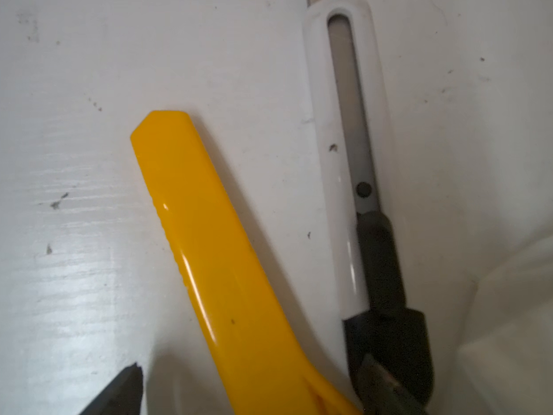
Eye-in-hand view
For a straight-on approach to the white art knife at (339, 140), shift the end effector 0.034 m right and 0.062 m up.
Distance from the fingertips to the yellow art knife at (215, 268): 0.036 m.
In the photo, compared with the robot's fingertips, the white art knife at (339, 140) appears higher.
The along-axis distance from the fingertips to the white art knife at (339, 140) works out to 0.050 m.
